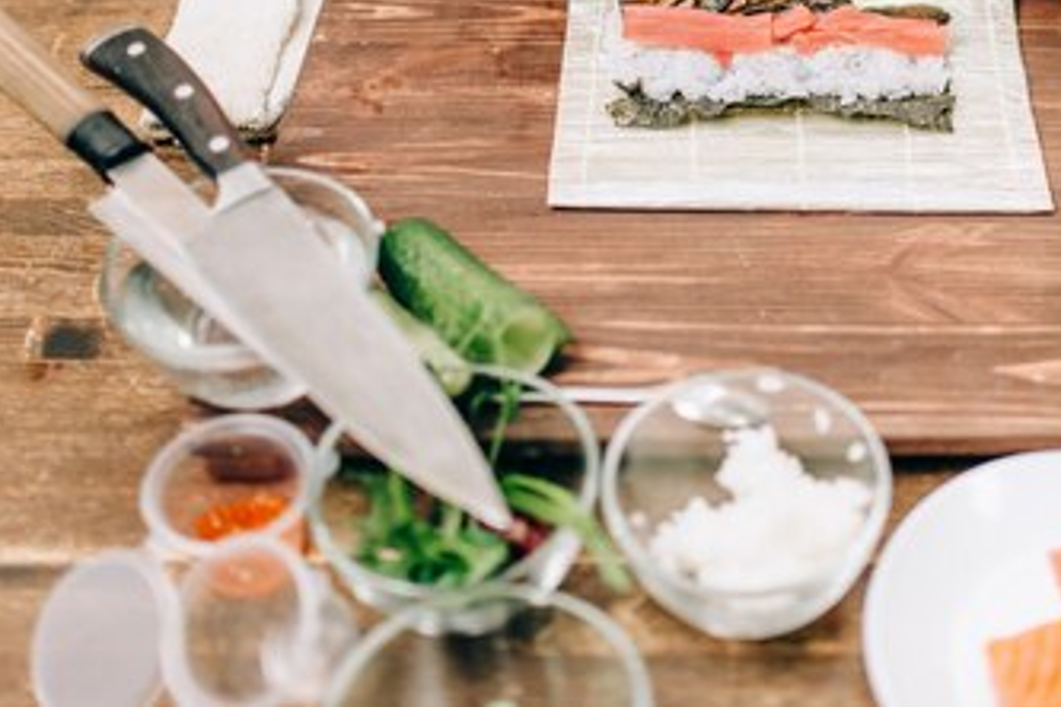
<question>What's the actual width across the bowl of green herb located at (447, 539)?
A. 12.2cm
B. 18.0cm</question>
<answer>A</answer>
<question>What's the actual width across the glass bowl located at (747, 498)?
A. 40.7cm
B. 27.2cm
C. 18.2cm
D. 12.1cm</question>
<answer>D</answer>
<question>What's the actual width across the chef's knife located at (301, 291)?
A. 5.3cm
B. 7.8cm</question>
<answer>A</answer>
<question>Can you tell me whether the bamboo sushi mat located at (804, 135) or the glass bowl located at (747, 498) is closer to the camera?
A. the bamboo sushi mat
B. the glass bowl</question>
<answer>B</answer>
